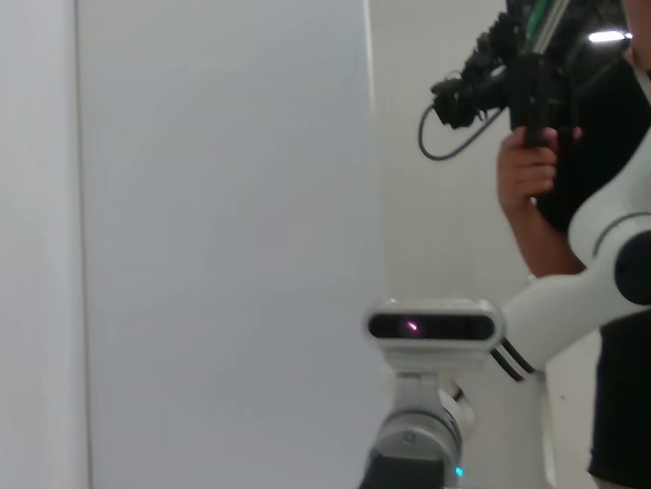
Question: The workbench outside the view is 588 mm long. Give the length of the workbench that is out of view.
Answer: The workbench is 588 mm long.

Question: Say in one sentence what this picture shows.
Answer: A white robot arm and a silver camera with a dark front are seen against pale surfaces, with a person in dark clothes holding a black device on the right.

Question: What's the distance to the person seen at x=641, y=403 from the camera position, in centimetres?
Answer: 85.5 cm

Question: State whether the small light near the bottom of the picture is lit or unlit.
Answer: Lit, glowing blue.

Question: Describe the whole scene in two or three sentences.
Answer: Large, plain, pale panels fill the left and middle of the view. Near the bottom centre is a silver camera with a dark front and a small pinkish glow, beside part of a white robot arm. On the right, a person in dark clothes, with their face out of view, grips a black device with a looping cable.

